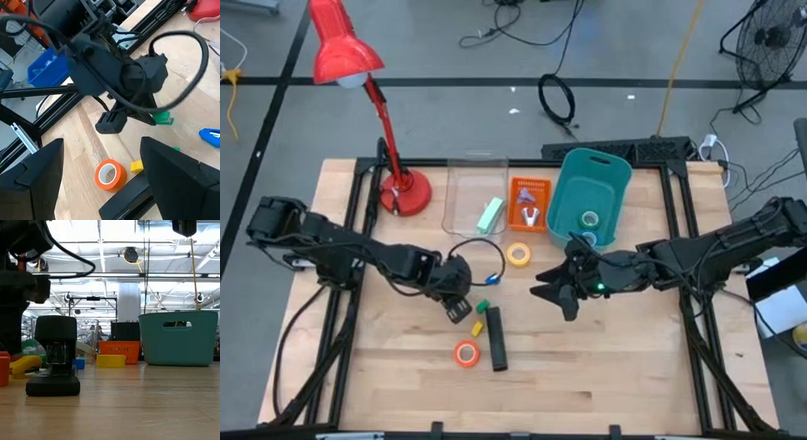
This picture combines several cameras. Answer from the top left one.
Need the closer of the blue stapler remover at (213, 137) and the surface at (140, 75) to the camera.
The surface at (140, 75) is the nearer one.
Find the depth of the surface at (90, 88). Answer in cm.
Maybe 25.2cm.
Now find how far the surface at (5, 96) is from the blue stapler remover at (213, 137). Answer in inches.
Just about 19.7in.
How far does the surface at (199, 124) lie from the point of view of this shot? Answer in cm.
Somewhere near 38.0cm.
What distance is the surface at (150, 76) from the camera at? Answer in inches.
Close to 11.2in.
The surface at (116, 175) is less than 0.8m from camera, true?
Yes
